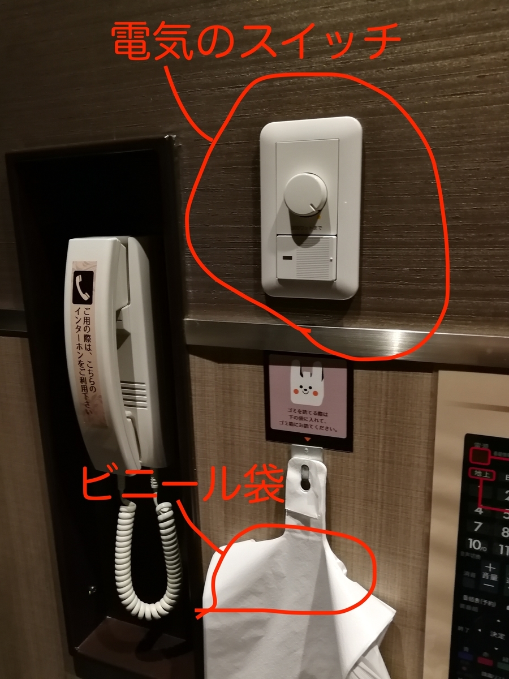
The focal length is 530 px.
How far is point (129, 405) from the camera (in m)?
0.48
